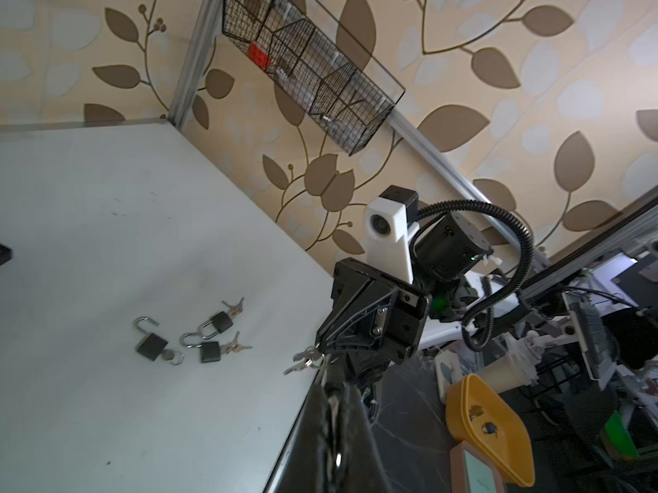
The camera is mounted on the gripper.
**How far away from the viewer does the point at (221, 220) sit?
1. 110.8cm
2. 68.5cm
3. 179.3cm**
2

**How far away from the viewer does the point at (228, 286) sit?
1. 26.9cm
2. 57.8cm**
2

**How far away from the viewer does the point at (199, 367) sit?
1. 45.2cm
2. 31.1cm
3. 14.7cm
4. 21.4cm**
1

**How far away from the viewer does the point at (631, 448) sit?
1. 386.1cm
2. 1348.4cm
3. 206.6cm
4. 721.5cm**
3

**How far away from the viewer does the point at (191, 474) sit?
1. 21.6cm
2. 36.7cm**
2

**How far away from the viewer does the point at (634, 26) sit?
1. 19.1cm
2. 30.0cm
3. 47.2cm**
3

